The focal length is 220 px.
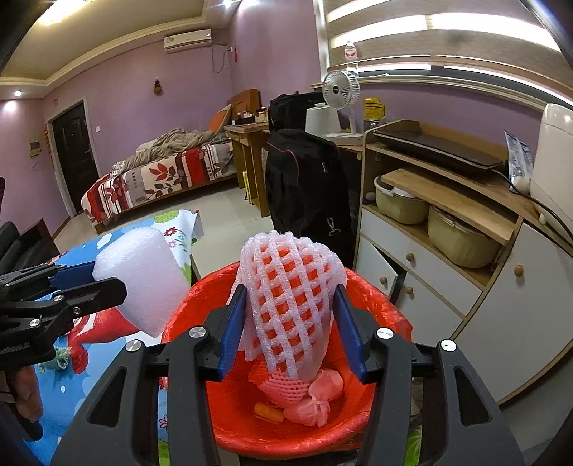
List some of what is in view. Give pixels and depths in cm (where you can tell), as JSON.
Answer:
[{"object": "pink foam net", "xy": [290, 297]}, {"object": "white foam block", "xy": [143, 280], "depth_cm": 12.8}, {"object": "red bin", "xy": [380, 297], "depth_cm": 22.7}, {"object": "pink bags", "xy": [315, 399], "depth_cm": 30.1}]

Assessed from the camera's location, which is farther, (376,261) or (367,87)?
(367,87)

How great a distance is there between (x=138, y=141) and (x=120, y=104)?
2.637 ft

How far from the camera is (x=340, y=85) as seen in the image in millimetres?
650

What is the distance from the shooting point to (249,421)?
0.911 feet

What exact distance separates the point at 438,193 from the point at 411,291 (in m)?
0.327

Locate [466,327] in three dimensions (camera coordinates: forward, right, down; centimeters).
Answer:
(39.2, 45.9, 23.2)

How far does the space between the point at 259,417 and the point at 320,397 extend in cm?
12.0

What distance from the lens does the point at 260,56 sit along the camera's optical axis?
1.686 m

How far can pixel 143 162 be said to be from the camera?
218.6 centimetres

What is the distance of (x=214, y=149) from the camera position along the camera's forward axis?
209.5 cm

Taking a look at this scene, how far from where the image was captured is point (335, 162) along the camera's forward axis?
69.8 centimetres

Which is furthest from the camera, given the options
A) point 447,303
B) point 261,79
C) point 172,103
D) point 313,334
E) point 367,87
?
point 172,103

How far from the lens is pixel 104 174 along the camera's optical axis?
2.729 metres

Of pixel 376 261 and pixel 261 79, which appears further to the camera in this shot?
pixel 261 79

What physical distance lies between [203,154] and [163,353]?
2.350 meters

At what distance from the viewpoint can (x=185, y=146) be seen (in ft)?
8.213

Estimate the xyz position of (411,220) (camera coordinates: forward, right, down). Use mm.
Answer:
(562, 352, -48)
